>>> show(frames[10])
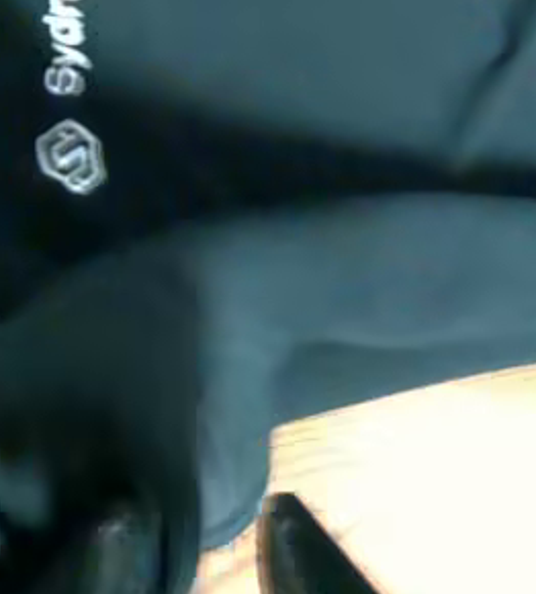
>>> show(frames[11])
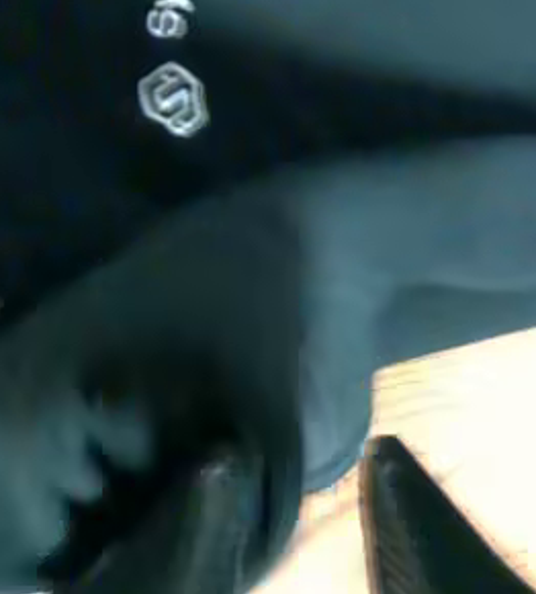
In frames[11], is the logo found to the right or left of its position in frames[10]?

right

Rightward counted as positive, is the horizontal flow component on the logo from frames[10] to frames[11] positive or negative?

positive

